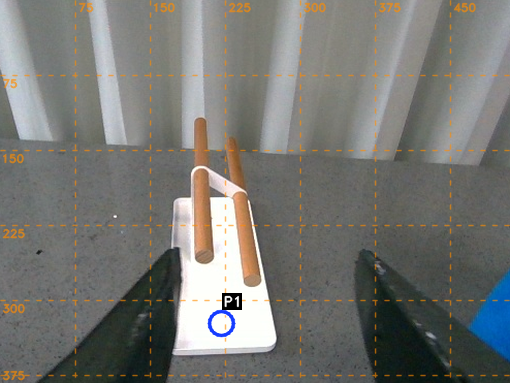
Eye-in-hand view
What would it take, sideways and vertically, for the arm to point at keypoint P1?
left by 1.4 cm, down by 25.9 cm
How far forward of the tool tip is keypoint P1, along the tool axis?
around 20.4 cm
